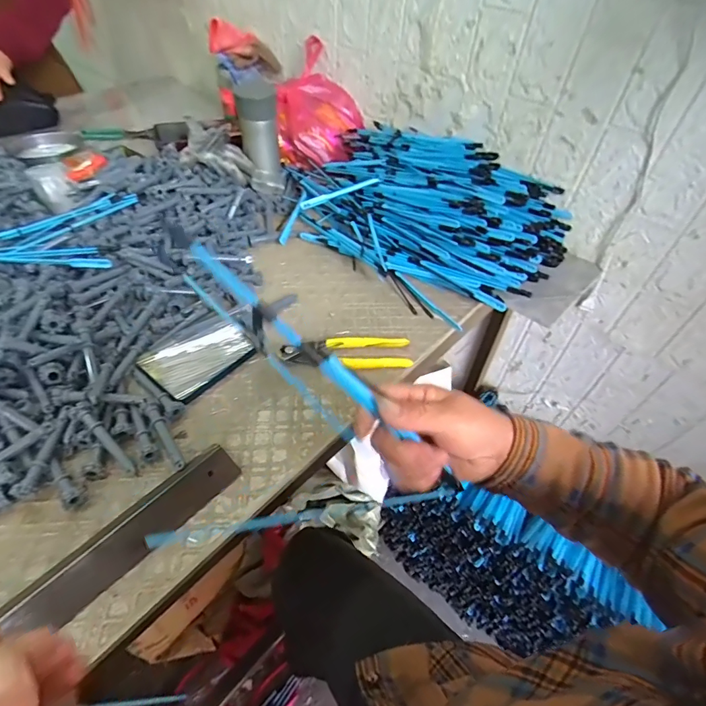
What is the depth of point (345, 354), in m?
0.51
